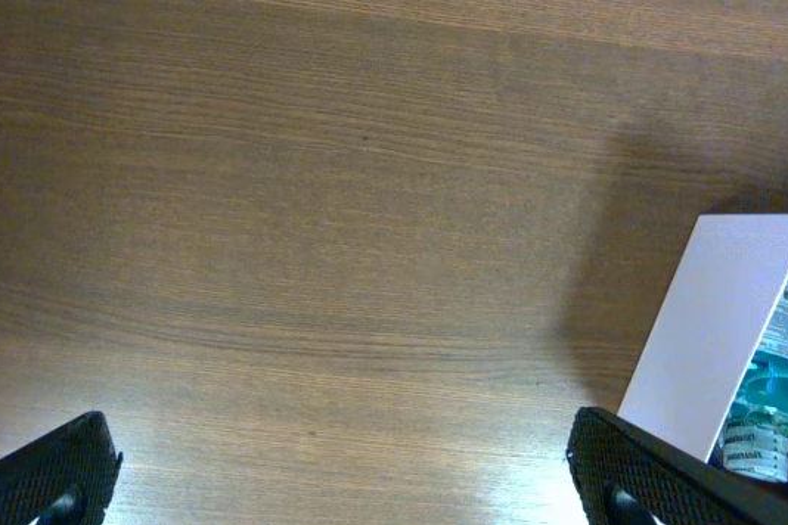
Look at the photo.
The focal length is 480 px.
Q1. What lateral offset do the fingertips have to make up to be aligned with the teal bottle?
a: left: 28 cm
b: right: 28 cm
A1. b

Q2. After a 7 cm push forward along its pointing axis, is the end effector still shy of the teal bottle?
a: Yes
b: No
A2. a

